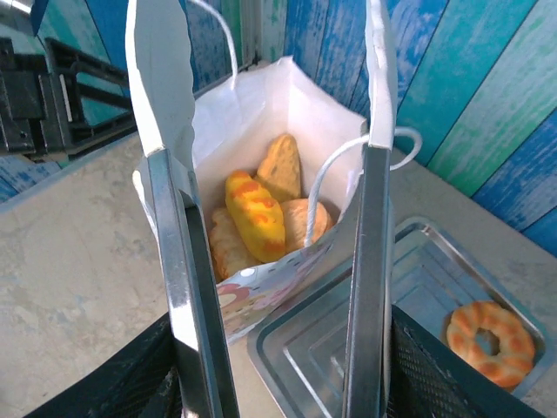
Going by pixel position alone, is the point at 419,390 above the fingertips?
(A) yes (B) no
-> B
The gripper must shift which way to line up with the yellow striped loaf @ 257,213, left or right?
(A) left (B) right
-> A
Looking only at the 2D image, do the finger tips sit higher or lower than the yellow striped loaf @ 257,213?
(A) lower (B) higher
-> A
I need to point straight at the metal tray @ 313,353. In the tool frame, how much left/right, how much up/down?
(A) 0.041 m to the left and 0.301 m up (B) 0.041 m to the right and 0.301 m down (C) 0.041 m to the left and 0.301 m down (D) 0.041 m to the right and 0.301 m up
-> B
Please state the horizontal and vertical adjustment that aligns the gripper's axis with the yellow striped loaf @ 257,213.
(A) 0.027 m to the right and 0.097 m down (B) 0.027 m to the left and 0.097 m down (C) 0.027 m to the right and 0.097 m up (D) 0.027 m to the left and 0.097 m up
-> B
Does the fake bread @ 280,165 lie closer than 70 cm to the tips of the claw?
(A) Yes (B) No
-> A
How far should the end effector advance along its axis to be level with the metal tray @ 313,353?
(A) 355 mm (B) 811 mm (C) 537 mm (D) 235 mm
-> D
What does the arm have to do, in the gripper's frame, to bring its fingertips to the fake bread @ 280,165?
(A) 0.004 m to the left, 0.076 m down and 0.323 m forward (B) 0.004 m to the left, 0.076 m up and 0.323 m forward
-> A
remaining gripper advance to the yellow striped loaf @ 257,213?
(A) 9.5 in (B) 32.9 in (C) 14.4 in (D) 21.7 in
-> A
